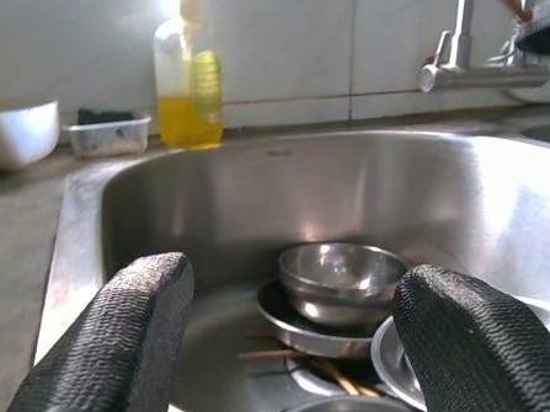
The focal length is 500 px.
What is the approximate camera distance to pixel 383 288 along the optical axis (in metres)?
0.533

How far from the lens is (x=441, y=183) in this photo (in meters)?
0.594

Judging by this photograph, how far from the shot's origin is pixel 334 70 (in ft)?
2.131

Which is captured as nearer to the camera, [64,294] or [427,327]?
[427,327]

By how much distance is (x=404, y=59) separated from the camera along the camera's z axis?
26.72 inches

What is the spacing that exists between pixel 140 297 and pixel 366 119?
2.070 feet

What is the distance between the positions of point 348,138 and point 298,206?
0.331ft

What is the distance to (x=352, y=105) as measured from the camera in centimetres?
67.1

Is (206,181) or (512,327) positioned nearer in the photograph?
(512,327)

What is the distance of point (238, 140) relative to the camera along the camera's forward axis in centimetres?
57.7

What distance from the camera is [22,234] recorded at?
12.26 inches

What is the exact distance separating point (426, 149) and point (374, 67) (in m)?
0.143

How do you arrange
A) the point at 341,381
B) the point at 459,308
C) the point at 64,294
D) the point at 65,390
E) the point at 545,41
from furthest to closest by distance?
the point at 341,381 → the point at 545,41 → the point at 64,294 → the point at 459,308 → the point at 65,390

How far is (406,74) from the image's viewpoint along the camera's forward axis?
686mm

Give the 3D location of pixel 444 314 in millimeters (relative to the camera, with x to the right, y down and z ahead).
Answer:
(28, 18, 84)

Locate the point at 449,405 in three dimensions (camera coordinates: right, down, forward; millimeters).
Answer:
(28, 32, 78)

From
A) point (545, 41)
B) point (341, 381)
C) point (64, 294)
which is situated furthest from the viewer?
point (341, 381)

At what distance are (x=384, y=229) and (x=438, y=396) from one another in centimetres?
55.1

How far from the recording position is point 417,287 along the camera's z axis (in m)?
0.097

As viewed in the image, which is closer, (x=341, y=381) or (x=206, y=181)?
(x=341, y=381)

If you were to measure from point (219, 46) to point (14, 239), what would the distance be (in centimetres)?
37.1

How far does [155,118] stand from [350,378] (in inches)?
14.04

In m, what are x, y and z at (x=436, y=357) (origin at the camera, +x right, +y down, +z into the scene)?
(0.028, 0.026, 0.085)
